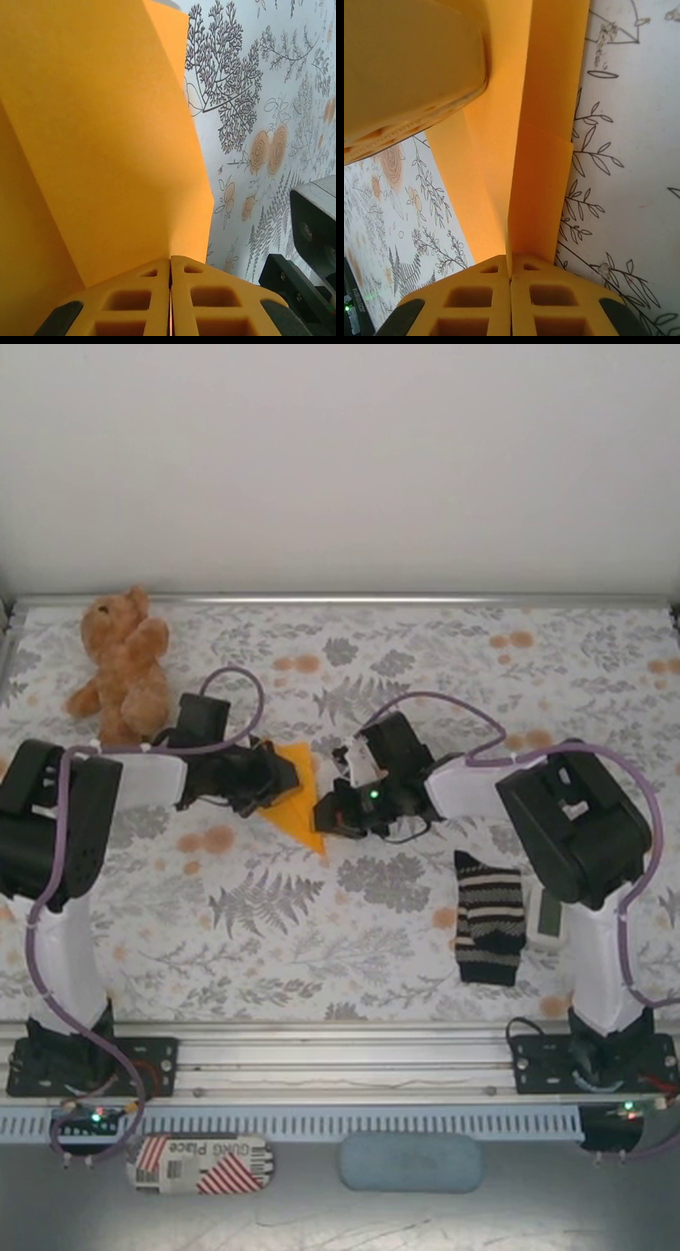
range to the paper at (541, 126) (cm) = 7.0
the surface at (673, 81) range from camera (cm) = 5.2
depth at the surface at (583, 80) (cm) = 6.7
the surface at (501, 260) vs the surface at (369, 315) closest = surface at (501, 260)
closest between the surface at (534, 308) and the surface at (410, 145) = surface at (534, 308)
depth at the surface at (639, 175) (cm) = 6.0
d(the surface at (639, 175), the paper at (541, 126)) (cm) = 2.6
